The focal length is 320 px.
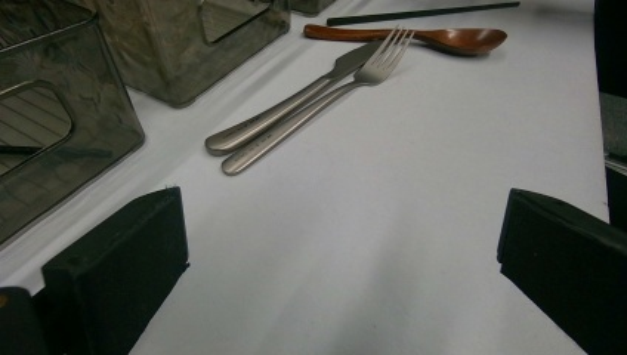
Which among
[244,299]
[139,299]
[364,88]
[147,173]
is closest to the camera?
[139,299]

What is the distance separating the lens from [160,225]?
70 mm

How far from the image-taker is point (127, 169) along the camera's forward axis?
18.8cm

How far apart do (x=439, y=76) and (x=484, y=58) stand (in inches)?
2.36

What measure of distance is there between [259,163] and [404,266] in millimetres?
101

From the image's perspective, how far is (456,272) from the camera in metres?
0.16

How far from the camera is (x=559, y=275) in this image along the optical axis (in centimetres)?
7.0

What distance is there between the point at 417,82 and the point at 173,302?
9.15 inches

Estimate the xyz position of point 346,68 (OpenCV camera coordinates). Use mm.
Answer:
(27, -89, 262)

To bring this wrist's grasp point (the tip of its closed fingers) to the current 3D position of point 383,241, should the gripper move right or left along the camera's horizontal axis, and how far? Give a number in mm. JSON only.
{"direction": "right", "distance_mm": 27}

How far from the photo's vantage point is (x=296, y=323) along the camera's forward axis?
13.9cm

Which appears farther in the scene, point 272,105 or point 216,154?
point 272,105

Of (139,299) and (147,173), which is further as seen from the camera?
(147,173)

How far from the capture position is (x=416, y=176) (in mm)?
196

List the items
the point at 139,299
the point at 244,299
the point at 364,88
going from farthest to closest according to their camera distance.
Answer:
1. the point at 364,88
2. the point at 244,299
3. the point at 139,299

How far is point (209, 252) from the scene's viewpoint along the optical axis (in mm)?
158

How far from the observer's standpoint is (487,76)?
10.75 inches

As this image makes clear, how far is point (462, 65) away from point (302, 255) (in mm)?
228

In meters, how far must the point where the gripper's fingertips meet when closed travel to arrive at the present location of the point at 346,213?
0.07

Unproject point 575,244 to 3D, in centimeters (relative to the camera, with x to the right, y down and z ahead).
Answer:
(5.4, 1.4, 6.6)

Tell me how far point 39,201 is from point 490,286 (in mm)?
226

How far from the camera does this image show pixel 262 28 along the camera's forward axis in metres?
0.27

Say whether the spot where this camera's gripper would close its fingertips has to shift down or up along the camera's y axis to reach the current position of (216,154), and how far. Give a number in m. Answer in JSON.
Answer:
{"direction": "up", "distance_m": 0.022}

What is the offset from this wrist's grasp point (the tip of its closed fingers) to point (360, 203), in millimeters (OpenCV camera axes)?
(17, 7, 68)

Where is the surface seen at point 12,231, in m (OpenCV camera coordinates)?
(-0.145, 0.026, 0.154)

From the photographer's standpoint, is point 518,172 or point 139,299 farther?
point 518,172

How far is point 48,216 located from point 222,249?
0.306ft
